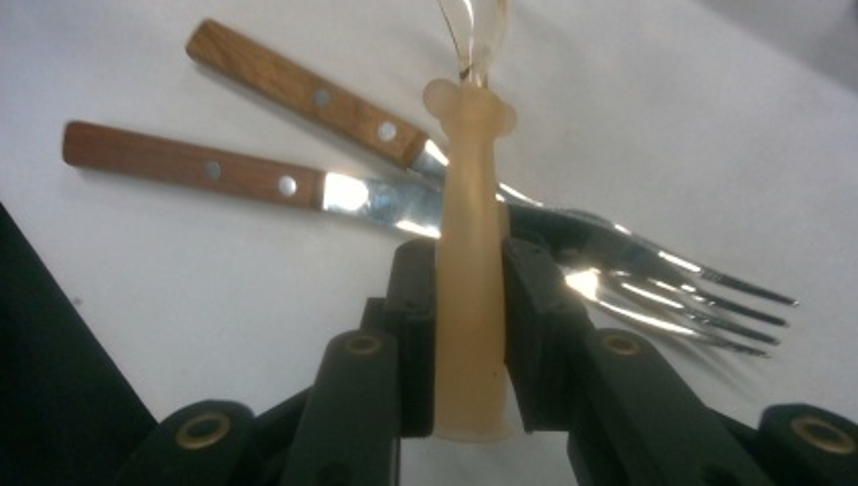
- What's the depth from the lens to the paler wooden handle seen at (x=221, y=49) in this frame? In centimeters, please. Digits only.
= 15.3
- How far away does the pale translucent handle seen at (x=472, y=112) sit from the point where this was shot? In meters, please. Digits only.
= 0.091
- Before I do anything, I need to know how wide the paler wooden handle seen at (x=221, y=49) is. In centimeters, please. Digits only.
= 1.3
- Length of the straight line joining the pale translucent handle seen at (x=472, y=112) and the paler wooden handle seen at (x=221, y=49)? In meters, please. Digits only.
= 0.110
